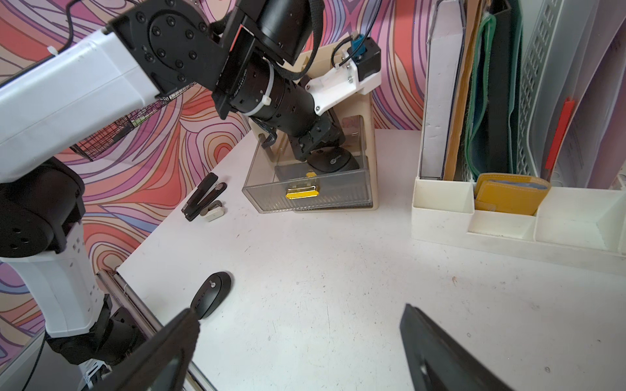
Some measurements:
For alignment with the white file holder near (446, 219), the direction of travel is right.
